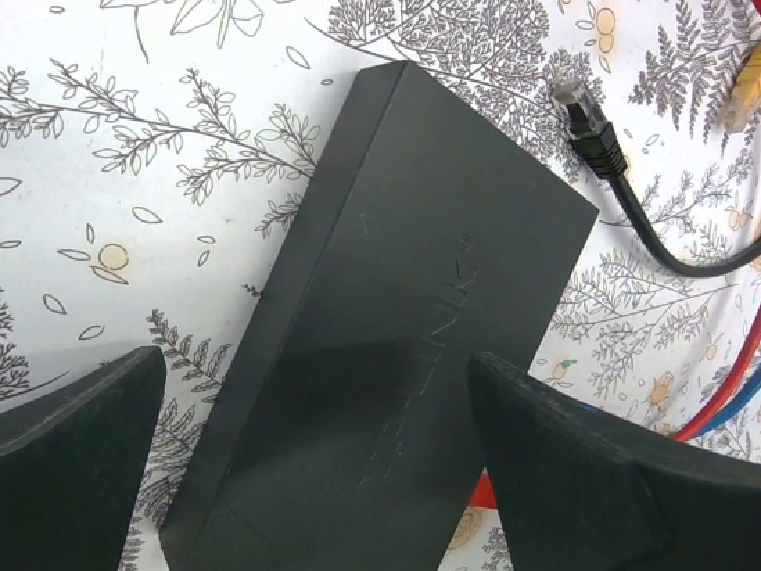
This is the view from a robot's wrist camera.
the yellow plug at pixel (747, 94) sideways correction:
Right: 20 centimeters.
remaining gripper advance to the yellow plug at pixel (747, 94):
16 centimeters.
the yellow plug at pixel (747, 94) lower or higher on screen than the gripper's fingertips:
Higher.
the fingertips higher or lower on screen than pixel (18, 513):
Higher.
